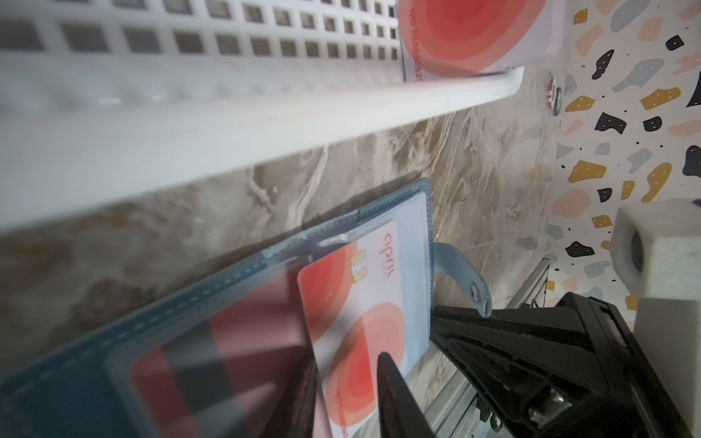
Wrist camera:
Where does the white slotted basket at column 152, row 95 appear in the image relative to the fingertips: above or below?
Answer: above
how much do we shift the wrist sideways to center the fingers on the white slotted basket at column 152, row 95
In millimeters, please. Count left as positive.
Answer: +45
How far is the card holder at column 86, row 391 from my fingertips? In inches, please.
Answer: 2.8
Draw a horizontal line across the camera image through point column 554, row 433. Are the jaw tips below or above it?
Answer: above
